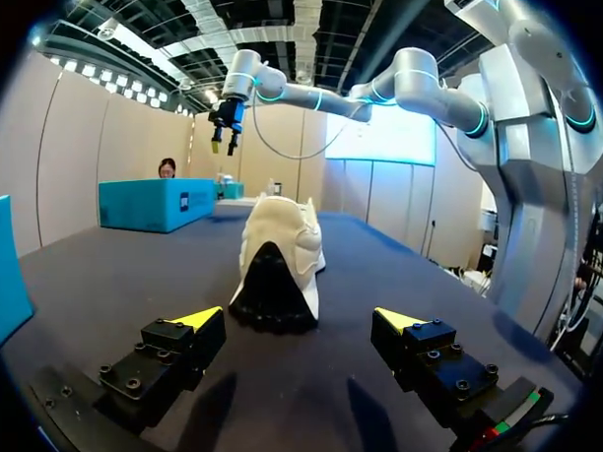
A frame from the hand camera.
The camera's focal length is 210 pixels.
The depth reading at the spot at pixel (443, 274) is 33.9 centimeters.
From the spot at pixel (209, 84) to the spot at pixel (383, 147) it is 558.4 centimeters.
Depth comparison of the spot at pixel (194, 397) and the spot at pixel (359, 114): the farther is the spot at pixel (359, 114).
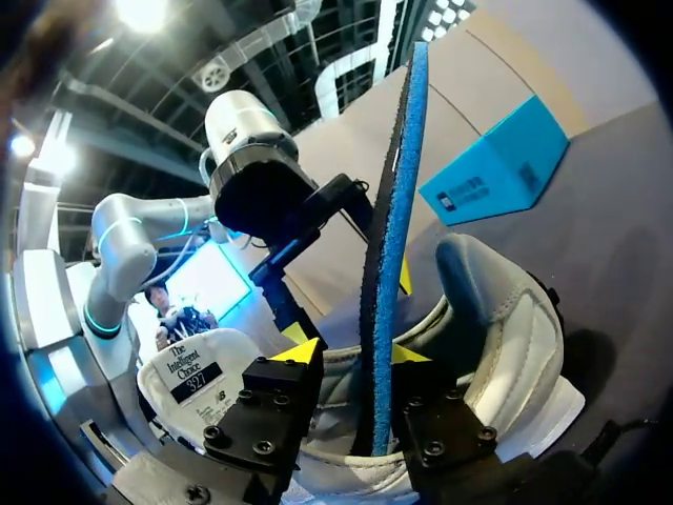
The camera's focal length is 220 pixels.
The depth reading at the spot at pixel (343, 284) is 172.1 centimeters.
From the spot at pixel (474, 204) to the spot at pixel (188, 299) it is 224.0 centimeters.
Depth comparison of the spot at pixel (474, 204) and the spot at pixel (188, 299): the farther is the spot at pixel (188, 299).
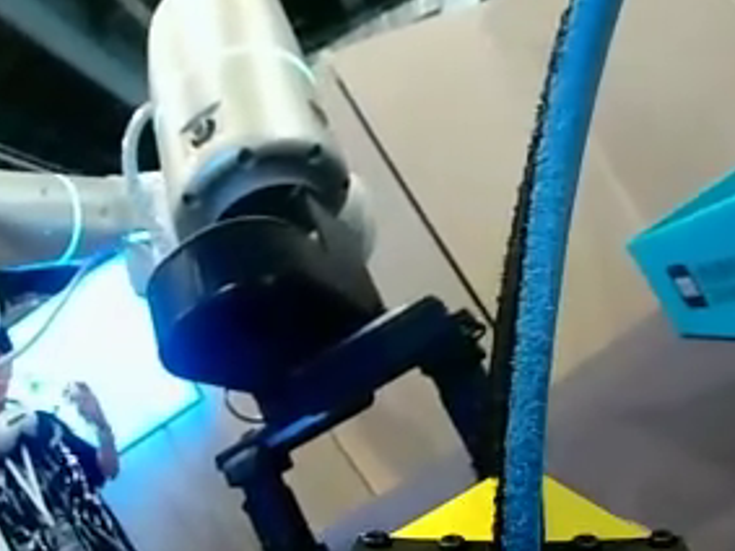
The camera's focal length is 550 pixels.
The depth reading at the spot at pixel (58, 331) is 193.1 centimeters.
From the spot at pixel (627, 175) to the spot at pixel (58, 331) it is 221.6 centimeters.
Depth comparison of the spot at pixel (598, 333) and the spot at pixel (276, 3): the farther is the spot at pixel (598, 333).
